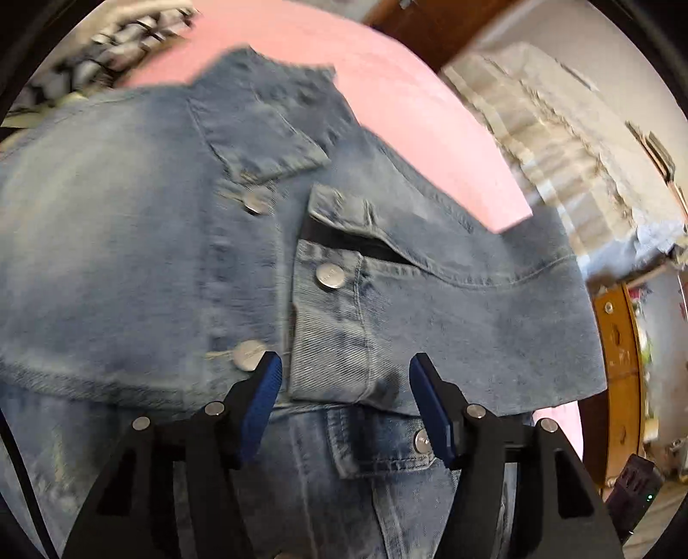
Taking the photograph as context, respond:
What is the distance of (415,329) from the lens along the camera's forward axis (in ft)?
0.54

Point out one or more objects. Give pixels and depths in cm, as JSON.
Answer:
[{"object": "jacket", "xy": [129, 215], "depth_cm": 9.8}]

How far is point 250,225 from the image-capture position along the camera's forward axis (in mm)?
133

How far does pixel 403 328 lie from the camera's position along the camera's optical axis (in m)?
0.16

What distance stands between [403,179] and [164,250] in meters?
0.20

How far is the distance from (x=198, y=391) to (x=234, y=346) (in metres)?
0.03

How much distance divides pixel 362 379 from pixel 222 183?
0.13m

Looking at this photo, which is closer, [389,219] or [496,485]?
[496,485]

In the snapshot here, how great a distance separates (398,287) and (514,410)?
148 millimetres

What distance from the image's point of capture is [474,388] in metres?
0.17

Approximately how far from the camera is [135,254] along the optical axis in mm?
95

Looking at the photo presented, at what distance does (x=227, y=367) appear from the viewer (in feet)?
0.34

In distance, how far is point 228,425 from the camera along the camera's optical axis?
2.68 inches

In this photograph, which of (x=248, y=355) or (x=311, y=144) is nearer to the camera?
(x=248, y=355)

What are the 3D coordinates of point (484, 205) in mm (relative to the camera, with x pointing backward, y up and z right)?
(-309, 118, 192)

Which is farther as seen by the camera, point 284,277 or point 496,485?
point 284,277

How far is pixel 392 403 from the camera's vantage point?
0.13m

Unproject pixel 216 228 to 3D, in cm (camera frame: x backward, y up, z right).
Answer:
(-12.2, 3.3, -6.5)
